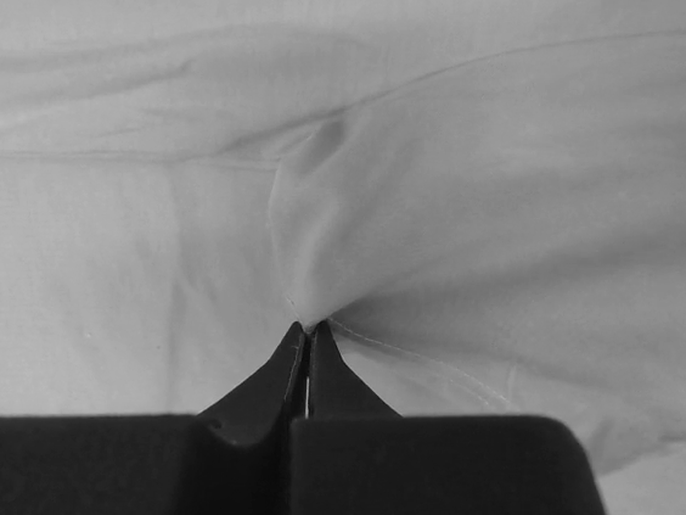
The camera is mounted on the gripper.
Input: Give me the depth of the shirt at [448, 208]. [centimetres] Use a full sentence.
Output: The depth at the shirt at [448, 208] is 15.1 cm.
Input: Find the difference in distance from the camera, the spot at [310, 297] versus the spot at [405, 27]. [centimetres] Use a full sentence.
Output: Relative to the camera, the spot at [310, 297] is deeper than the spot at [405, 27] by 2.8 cm.
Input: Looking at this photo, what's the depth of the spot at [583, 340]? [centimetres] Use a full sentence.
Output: In this image, the depth of the spot at [583, 340] is roughly 15.6 cm.
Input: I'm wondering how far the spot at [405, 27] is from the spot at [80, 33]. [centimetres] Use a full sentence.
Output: Going straight from the spot at [80, 33] to the spot at [405, 27] covers 11.2 cm.
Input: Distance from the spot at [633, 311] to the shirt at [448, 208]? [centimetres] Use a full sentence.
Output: The Euclidean distance from the shirt at [448, 208] to the spot at [633, 311] measures 6.7 cm.
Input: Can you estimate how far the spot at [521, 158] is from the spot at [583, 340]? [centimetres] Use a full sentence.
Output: The segment joining the spot at [583, 340] and the spot at [521, 158] has a length of 6.3 cm.
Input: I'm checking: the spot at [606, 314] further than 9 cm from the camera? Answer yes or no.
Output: Yes.
